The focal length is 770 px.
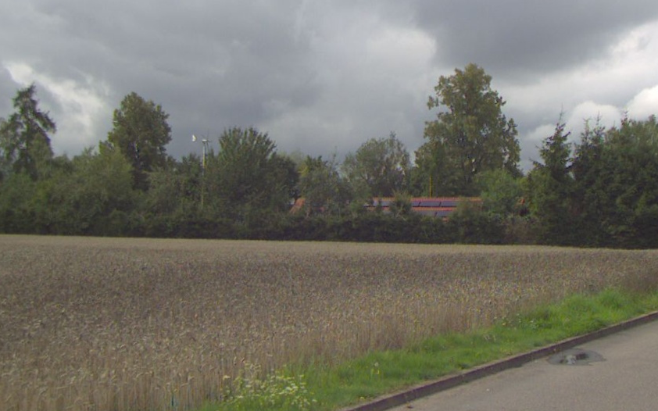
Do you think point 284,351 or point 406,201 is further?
point 406,201

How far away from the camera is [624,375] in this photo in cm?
830

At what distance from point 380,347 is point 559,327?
3900 millimetres

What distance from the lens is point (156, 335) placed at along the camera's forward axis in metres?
8.48

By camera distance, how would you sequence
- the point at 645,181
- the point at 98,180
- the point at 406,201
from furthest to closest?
the point at 98,180
the point at 406,201
the point at 645,181

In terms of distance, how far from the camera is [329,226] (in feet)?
198

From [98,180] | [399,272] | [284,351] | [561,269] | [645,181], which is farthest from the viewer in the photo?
[98,180]

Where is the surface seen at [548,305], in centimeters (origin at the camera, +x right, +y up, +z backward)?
(361, -158, -1263)

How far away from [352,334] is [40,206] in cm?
6940

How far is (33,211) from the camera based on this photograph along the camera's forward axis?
7380 centimetres

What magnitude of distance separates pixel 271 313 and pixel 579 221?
151 ft

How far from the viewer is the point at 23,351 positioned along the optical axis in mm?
7430

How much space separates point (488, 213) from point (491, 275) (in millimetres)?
40499

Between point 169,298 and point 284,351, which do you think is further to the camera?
point 169,298

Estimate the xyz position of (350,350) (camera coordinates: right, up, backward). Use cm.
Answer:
(24, -153, -838)

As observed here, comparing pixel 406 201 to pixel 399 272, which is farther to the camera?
pixel 406 201

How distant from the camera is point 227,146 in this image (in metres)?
67.1

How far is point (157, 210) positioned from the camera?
6729 centimetres

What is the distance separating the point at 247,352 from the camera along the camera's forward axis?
26.2 ft

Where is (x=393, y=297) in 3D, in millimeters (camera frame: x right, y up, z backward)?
(960, -1333, -11538)

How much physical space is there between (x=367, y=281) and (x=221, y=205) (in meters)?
56.7

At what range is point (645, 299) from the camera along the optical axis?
15.4m

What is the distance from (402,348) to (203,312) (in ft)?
10.4
